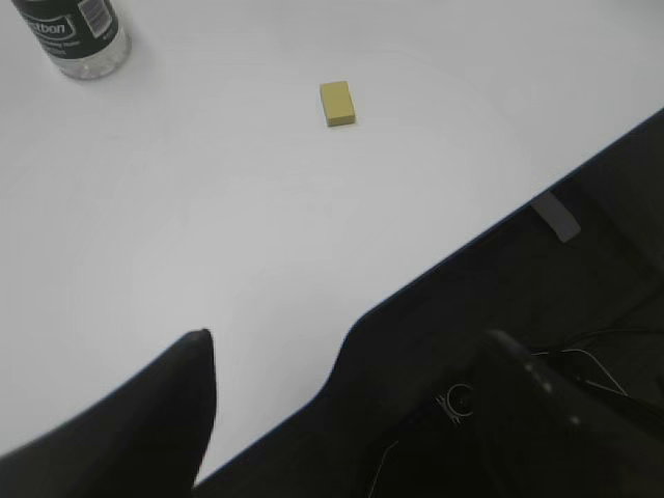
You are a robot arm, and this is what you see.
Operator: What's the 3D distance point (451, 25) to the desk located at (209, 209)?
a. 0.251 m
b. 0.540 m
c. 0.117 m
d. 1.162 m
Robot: a. 0.251 m
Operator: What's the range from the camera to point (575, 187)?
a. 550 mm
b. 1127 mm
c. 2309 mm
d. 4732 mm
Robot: b. 1127 mm
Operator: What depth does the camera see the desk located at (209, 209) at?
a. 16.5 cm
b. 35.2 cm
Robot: b. 35.2 cm
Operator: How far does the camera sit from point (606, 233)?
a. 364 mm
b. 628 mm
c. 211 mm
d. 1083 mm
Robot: d. 1083 mm
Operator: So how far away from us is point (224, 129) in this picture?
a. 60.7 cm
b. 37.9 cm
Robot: b. 37.9 cm
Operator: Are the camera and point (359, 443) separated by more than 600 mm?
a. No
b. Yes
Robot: b. Yes
